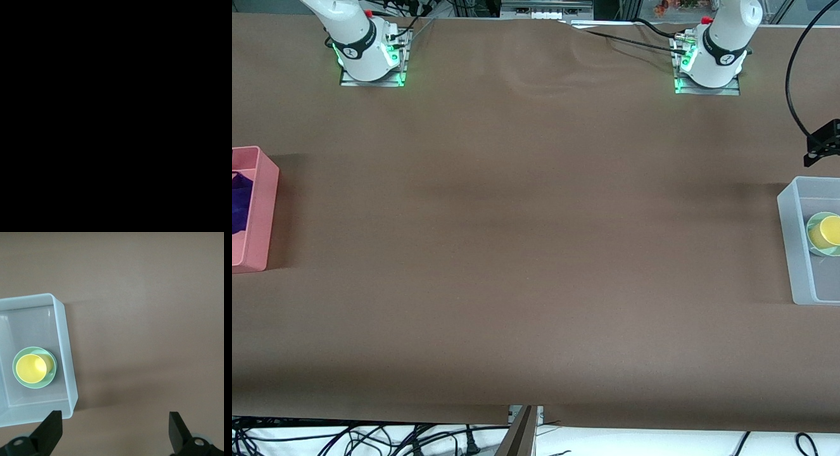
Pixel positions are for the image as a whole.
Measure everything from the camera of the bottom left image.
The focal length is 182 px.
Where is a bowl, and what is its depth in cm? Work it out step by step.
Position in the image: (37, 385)
Endpoints: (34, 346), (34, 388)
Size in pixels = 388 - 346 = 42 px
Actual size ≈ 11.8 cm
Depth = focal length * actual size / size in pixels = 182 * 11.8 / 42 = 51.1 cm
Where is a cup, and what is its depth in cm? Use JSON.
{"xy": [31, 367], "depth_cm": 48.6}
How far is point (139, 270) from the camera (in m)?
0.530
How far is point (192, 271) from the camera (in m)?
0.536
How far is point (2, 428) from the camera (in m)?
0.571
